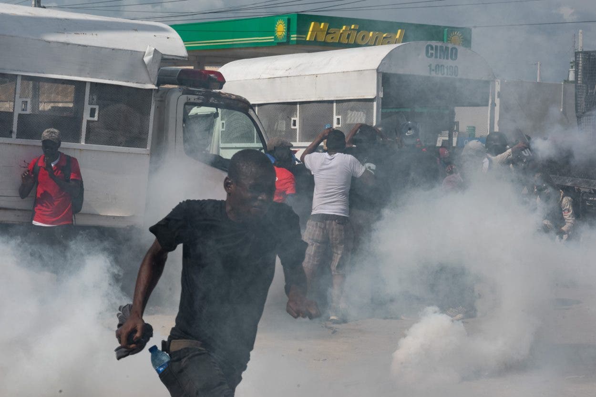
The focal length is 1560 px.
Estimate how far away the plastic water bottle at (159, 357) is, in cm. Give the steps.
Edges: (148, 349), (167, 366)
Physical size: about 10.1 cm
Size in the image = sqrt((167 - 148)^2 + (366 - 349)^2) = 25 px
Distance = focal length * physical size / size in the image = 1560 * 10.1 / 25 = 630.2 cm
